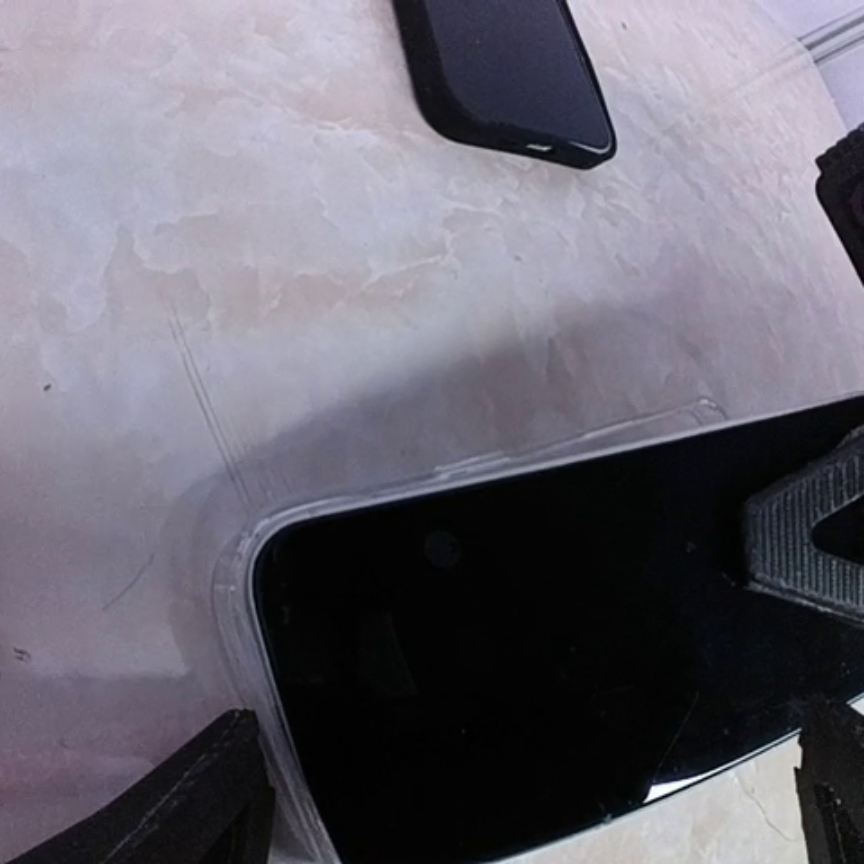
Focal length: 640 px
Question: What's the forward offset of the phone at <504, 80> from the fingertips along the tool axis?
Answer: 5.3 in

Question: Where is the phone at <504, 80> vertically relative to where my hand is pointing, in the wrist camera image?
Answer: 4.2 in up

